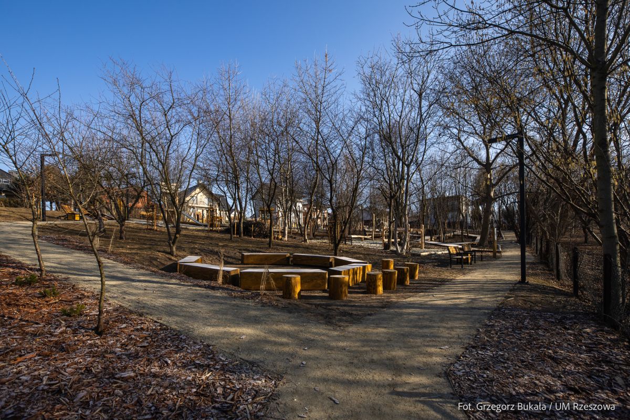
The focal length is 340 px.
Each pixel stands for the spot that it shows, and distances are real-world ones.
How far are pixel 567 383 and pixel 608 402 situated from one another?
1.18 feet

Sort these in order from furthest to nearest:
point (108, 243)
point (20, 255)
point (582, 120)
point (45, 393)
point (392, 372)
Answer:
point (108, 243)
point (20, 255)
point (582, 120)
point (392, 372)
point (45, 393)

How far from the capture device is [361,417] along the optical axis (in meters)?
2.98

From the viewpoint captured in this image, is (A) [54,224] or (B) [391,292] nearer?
(B) [391,292]

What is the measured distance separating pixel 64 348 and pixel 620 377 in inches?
237

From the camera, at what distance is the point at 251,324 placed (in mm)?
5266

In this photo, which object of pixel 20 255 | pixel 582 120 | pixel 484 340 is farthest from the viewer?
pixel 20 255

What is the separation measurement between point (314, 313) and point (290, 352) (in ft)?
6.34

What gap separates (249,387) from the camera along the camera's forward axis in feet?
11.2

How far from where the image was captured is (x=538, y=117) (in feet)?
23.2

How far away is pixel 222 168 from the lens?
22.0 metres

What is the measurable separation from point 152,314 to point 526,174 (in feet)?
62.2

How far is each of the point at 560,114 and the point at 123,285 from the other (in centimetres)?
981

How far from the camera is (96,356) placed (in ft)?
12.2

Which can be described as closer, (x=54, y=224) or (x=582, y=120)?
(x=582, y=120)

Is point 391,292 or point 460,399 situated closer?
point 460,399

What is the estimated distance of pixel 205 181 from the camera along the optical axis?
25.6 meters

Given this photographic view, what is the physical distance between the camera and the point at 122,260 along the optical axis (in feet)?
30.8

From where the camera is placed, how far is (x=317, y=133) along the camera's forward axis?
16422 mm

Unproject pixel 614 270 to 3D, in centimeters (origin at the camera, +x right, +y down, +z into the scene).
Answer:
(471, 95, 540)

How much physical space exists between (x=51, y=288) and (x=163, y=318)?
2.16 meters

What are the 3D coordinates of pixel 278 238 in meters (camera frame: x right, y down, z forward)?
(-2.49, 1.97, 23.44)

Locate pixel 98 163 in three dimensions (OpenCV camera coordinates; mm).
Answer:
(-5926, -1264, 9391)
